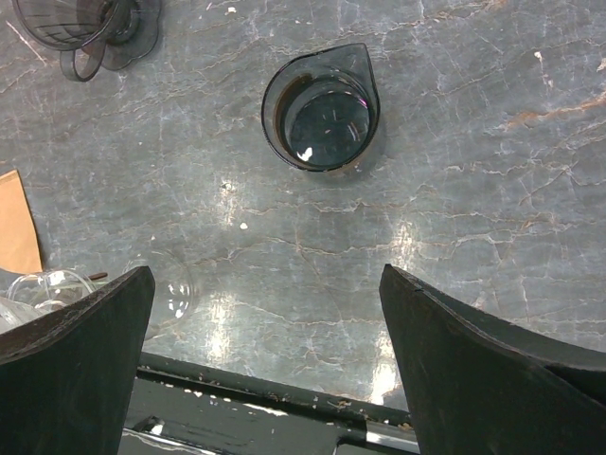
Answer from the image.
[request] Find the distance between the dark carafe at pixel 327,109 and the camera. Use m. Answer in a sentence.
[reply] Measured from the camera, the dark carafe at pixel 327,109 is 0.372 m away.
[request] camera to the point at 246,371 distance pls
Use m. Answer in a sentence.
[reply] The point at 246,371 sits 0.408 m from the camera.
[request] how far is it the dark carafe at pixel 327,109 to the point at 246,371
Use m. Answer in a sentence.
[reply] From the dark carafe at pixel 327,109 to the point at 246,371 it is 0.266 m.
